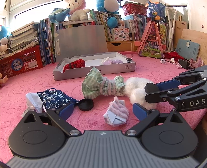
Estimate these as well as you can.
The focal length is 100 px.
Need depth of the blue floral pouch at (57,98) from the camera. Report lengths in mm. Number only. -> 170
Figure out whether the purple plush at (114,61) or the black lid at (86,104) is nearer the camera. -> black lid
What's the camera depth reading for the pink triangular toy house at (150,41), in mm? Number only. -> 532
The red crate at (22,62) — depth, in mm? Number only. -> 434
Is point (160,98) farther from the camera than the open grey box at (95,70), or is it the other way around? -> open grey box at (95,70)
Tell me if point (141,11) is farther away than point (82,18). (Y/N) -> Y
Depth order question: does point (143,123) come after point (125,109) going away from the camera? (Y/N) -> N
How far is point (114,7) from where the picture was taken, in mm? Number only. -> 568
